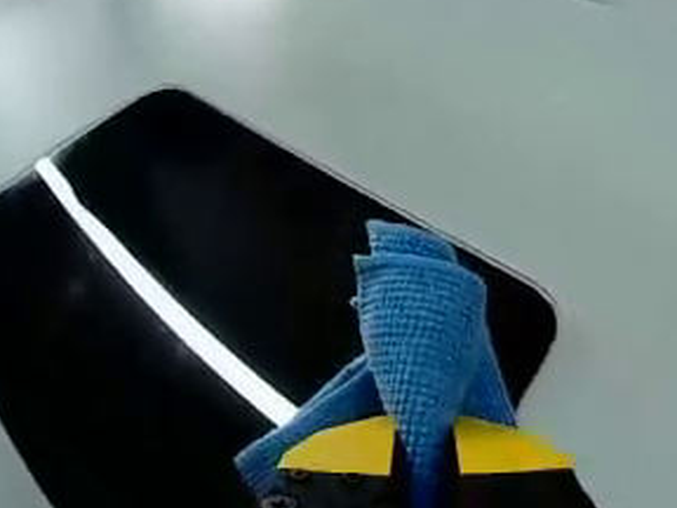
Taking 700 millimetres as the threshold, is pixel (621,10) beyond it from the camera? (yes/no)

no

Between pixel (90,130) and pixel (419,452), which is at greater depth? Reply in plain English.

It would be pixel (90,130).

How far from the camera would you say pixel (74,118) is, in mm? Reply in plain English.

Somewhere near 242 millimetres.

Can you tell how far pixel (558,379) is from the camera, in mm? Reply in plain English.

Close to 139 millimetres.

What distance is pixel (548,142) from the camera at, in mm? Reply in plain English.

The camera is 212 millimetres from pixel (548,142).

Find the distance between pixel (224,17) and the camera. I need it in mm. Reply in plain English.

It's about 310 millimetres away.

